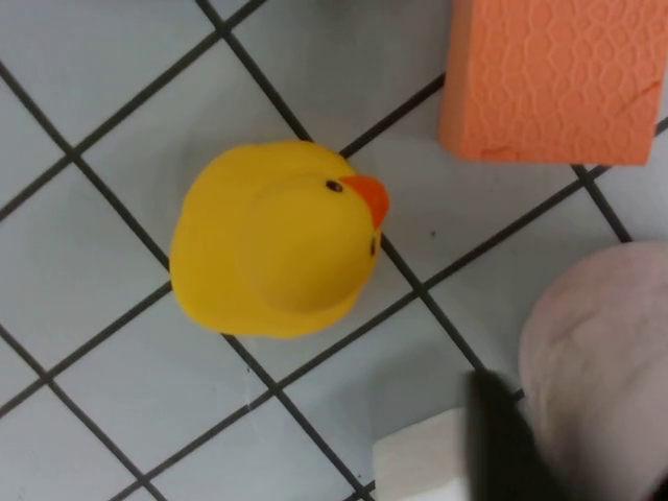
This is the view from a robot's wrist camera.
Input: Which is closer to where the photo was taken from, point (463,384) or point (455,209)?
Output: Point (463,384).
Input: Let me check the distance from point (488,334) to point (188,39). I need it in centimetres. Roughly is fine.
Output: 12 centimetres.
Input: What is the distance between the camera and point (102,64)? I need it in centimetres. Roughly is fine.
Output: 17 centimetres.
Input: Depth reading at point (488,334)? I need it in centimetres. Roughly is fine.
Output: 18 centimetres.
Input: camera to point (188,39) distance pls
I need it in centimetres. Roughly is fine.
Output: 17 centimetres.
